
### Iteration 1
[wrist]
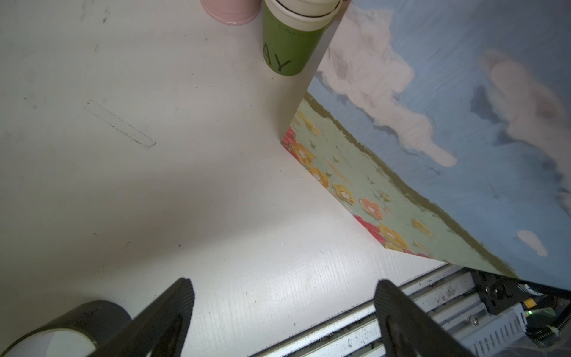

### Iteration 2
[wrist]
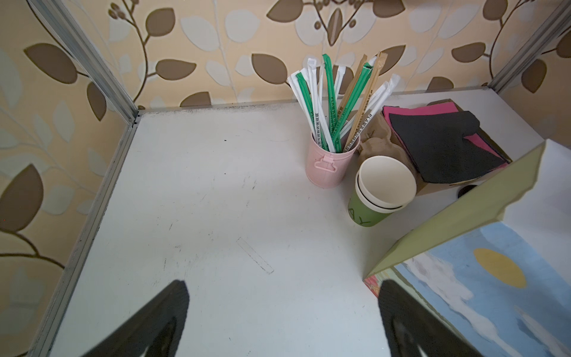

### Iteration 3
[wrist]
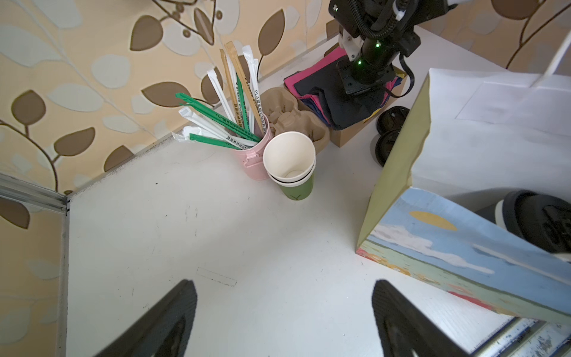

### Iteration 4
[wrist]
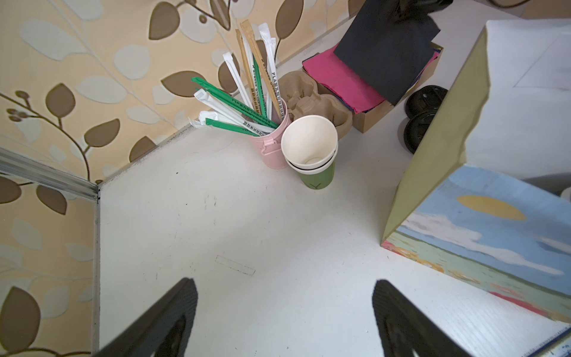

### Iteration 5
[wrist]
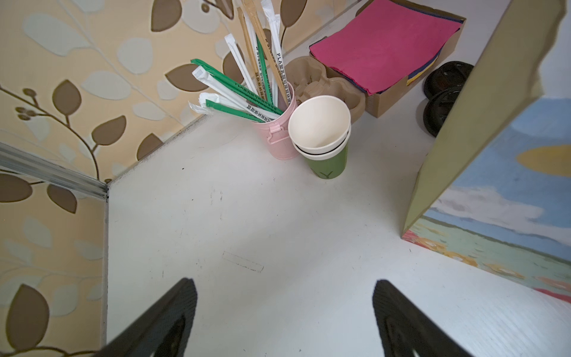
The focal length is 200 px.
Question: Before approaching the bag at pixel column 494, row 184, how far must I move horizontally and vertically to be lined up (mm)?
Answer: right by 126 / up by 31

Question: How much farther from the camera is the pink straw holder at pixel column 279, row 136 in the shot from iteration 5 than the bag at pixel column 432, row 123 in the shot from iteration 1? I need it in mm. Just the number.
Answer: 246

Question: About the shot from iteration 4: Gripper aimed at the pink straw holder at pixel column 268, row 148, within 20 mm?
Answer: no

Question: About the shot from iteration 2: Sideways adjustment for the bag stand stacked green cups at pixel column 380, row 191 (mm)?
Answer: right by 156

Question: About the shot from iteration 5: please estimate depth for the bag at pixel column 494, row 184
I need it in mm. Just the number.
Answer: 119

